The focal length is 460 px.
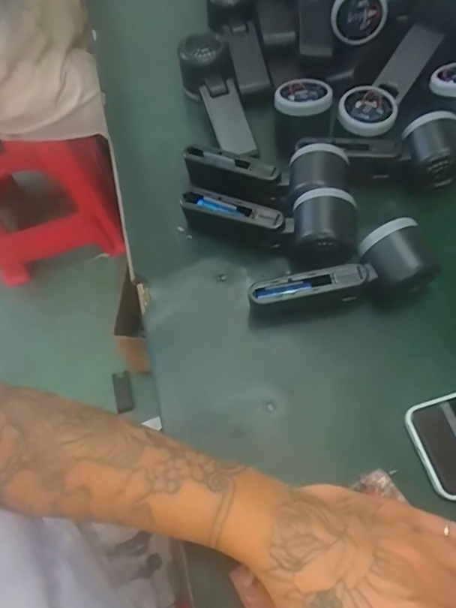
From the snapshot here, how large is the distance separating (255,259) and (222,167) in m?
0.100

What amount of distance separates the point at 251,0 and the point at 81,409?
0.521m

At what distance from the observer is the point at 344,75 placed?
51.1 centimetres

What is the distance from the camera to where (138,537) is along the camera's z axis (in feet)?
1.643

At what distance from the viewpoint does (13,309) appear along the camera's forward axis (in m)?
1.318

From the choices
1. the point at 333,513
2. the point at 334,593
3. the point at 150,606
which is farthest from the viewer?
the point at 150,606

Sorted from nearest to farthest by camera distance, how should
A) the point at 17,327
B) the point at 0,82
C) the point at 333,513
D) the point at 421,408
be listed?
the point at 333,513, the point at 421,408, the point at 0,82, the point at 17,327

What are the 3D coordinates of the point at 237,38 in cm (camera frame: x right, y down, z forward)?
(1.1, -31.6, 54.3)

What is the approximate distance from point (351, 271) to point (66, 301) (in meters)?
1.074

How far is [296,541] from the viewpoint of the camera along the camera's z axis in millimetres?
267

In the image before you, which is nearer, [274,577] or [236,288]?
[274,577]

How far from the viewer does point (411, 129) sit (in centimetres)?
45.3

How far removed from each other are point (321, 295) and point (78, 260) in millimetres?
991

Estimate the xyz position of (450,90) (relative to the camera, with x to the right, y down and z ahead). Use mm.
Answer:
(226, -217, 463)

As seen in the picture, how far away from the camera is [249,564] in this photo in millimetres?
272

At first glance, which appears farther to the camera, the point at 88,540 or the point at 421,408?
the point at 88,540

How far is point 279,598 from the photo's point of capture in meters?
0.262

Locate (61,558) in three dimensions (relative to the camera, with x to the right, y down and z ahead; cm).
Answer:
(-15.9, 24.2, 43.4)

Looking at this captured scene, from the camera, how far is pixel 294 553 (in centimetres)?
26.4

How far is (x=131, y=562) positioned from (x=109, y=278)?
0.883 metres

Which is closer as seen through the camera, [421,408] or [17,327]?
[421,408]

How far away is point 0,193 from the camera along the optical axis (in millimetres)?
1061

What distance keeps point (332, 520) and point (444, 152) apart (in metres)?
0.348
